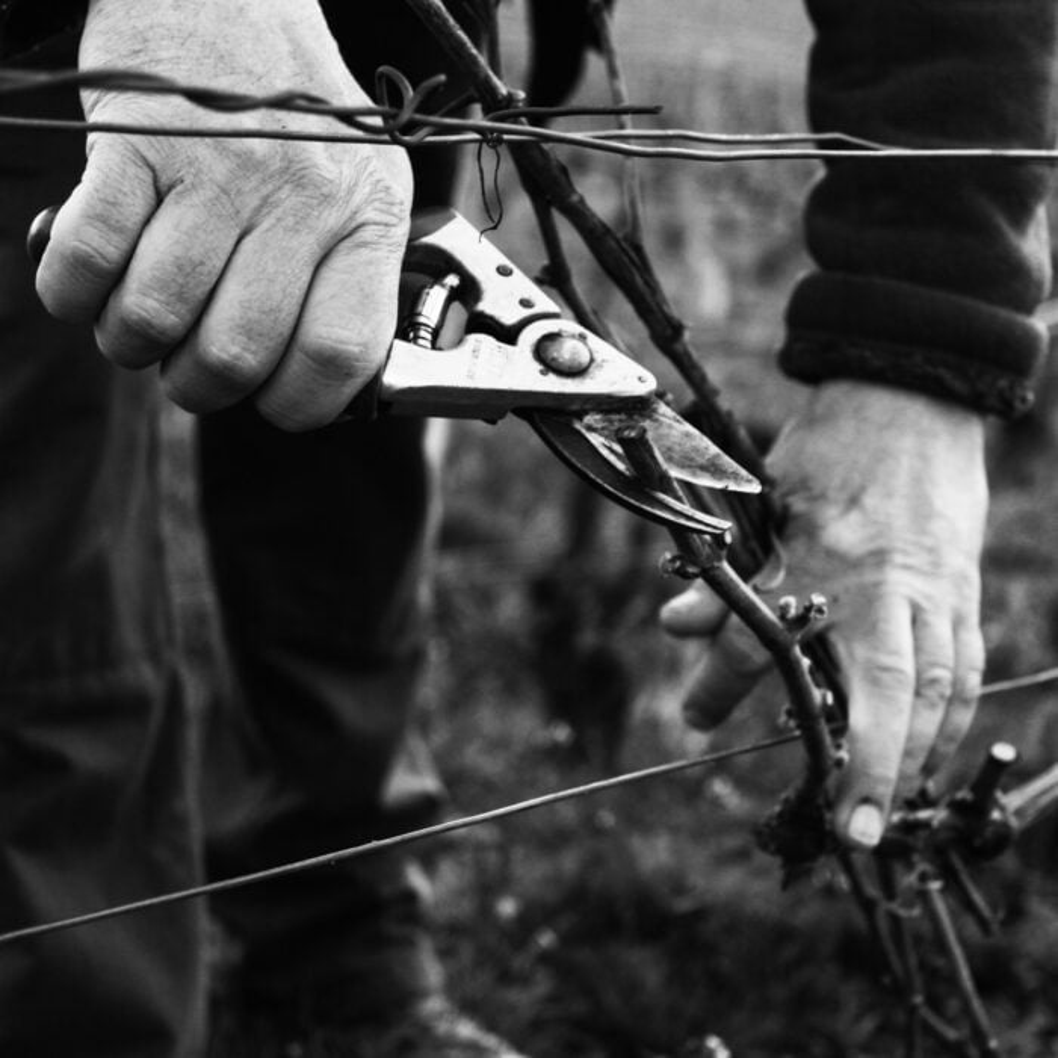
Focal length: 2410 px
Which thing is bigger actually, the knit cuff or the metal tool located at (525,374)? The metal tool.
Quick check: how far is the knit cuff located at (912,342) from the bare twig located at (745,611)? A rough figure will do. Approx. 14 cm.
